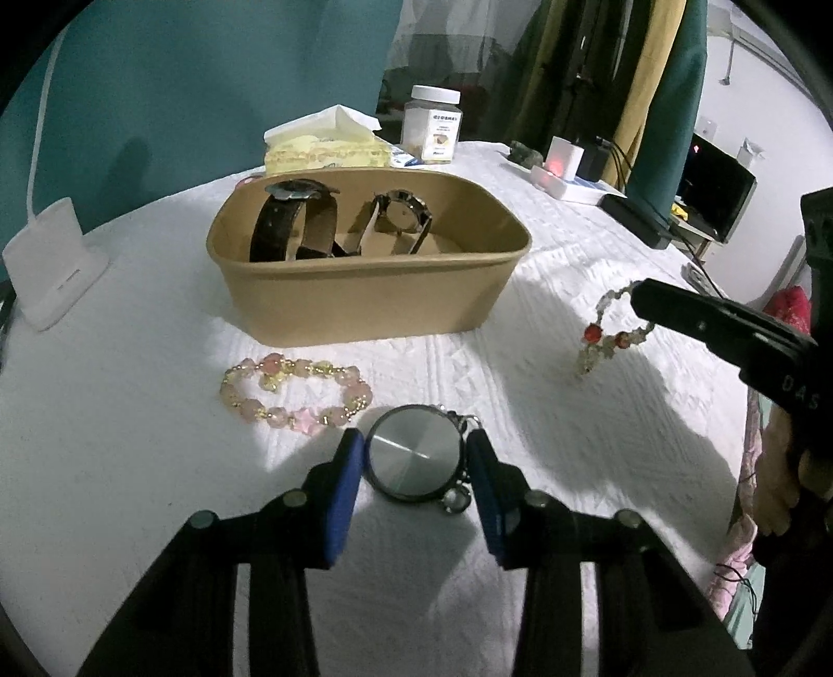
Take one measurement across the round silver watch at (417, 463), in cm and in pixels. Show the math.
Actual size ≈ 3.9 cm
Opposite edges: (417, 504), (418, 404)
Size in pixels = √((418 - 417)² + (504 - 404)²) = 100 px
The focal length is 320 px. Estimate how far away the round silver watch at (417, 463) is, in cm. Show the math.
Distance = focal length · actual size / size in pixels = 320 · 3.9 / 100 = 12.5 cm
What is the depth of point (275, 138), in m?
0.229
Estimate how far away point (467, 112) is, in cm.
107.0
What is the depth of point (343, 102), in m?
0.313
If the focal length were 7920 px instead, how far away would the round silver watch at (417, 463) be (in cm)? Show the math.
Distance = focal length · actual size / size in pixels = 7920 · 3.9 / 100 = 308.9 cm
